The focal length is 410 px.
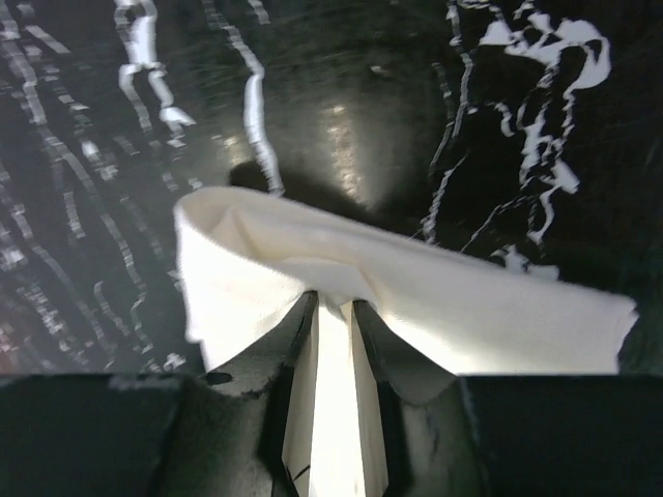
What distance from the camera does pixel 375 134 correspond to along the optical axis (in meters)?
0.129

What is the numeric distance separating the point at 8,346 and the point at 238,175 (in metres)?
0.331

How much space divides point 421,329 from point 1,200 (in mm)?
248

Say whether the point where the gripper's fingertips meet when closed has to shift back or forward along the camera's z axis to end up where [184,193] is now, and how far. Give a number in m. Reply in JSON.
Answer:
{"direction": "forward", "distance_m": 0.024}

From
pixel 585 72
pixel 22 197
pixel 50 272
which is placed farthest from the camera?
pixel 50 272

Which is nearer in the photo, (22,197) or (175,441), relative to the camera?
(175,441)

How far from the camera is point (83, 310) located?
0.262m

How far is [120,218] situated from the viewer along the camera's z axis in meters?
0.199

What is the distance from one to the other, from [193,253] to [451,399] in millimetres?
145

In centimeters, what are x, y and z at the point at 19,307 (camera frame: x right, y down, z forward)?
(-23.6, 4.0, 29.9)

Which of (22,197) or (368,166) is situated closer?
(368,166)

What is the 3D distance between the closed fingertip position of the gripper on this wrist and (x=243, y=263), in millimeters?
37

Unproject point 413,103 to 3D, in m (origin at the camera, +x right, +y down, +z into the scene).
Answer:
(0.023, -0.044, 0.119)

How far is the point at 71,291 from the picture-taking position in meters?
0.256

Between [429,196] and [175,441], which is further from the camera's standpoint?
[429,196]

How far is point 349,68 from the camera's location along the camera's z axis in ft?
0.398

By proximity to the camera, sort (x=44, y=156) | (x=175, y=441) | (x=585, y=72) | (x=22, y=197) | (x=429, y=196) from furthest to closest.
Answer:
(x=22, y=197)
(x=44, y=156)
(x=429, y=196)
(x=585, y=72)
(x=175, y=441)

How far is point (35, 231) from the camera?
0.236m

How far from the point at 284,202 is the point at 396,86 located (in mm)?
58

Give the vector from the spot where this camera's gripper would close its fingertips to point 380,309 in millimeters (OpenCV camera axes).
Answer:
(18, 1, 1)

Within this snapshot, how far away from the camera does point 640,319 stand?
126mm

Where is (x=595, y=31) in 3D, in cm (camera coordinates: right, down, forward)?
(6.2, -5.3, 9.5)

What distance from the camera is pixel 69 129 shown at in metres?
0.181

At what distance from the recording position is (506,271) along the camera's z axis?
135 millimetres

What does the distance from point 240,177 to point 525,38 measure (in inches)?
4.13

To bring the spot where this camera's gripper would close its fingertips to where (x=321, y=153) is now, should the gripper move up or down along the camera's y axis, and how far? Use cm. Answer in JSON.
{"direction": "up", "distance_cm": 5.3}

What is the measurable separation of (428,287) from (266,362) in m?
0.073
